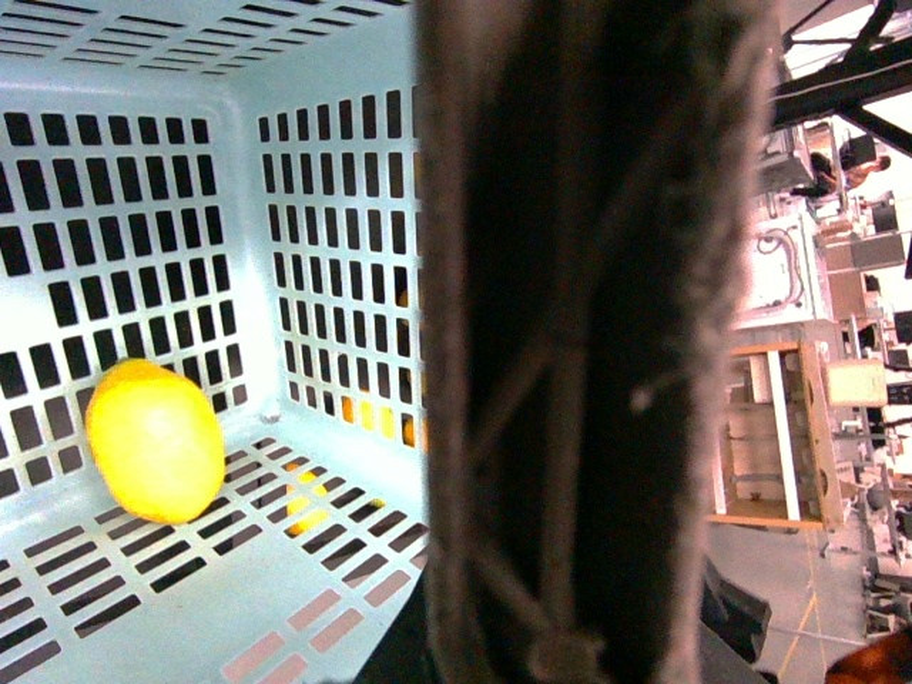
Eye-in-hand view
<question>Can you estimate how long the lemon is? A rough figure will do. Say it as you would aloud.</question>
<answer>eighty-six millimetres</answer>
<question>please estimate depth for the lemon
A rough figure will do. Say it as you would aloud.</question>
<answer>two hundred seventy-five millimetres</answer>
